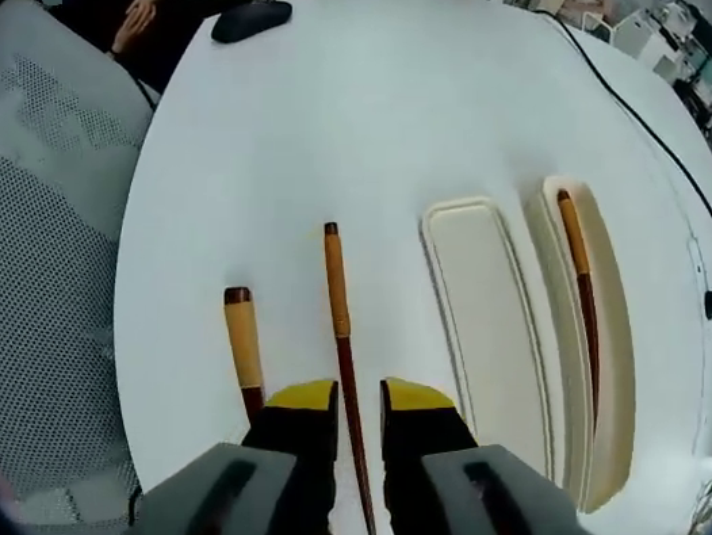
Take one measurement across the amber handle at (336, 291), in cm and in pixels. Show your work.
Physical size ≈ 6.3 cm
Edge pixels: (329, 222), (342, 337)
Size in pixels = √((342 − 329)² + (337 − 222)²) = 116 px
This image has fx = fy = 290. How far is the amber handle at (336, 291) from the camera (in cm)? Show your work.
Distance = focal length × physical size ÷ size in pixels = 290 × 6.3 ÷ 116 = 15.8 cm
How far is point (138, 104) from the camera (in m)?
0.203
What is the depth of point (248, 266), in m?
0.158
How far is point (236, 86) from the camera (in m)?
0.213
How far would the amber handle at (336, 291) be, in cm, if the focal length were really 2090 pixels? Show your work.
Distance = focal length × physical size ÷ size in pixels = 2090 × 6.3 ÷ 116 = 113.5 cm
